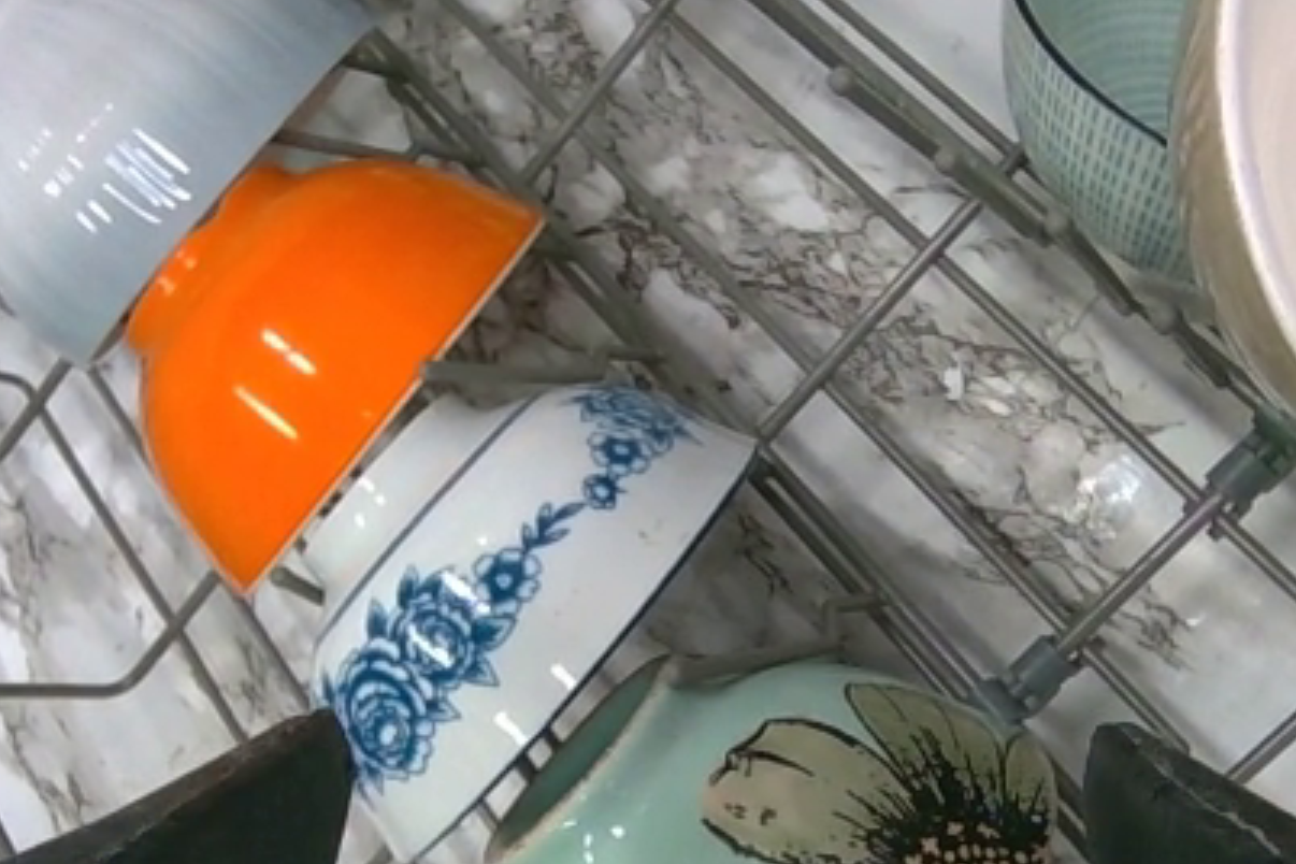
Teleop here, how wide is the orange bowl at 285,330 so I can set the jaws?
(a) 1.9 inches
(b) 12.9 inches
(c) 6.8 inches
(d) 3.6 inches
d
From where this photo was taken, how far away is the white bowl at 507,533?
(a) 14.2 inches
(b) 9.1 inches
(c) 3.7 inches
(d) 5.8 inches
b
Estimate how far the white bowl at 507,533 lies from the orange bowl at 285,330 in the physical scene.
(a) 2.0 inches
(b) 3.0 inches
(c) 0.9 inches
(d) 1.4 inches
b
